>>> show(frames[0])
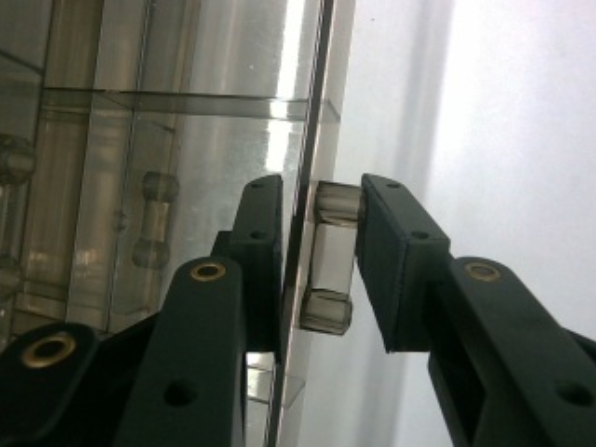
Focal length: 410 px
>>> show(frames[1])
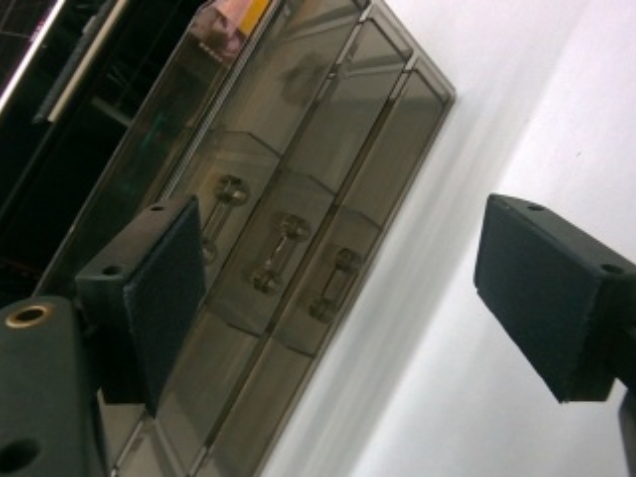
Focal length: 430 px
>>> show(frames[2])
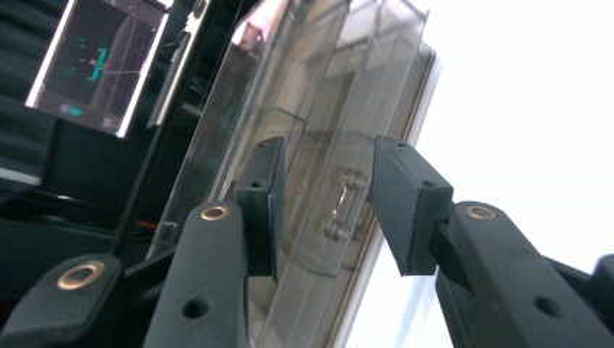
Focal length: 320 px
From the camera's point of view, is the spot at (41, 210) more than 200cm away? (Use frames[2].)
No
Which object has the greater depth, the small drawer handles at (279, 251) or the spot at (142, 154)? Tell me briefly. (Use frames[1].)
Farther: the spot at (142, 154)
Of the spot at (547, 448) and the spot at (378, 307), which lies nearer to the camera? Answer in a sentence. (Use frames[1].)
The spot at (547, 448) is closer.
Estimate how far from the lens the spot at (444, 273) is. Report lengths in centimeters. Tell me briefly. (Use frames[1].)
Maybe 18.5cm.
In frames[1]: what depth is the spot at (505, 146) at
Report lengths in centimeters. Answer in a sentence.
I'd say 19.1cm.
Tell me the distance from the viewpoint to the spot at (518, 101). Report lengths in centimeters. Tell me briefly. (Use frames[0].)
Somewhere near 14.5cm.
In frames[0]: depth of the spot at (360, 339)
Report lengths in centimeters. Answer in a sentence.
I'd say 15.6cm.
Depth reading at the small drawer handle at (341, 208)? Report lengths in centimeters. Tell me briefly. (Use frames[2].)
Estimated at 18.8cm.
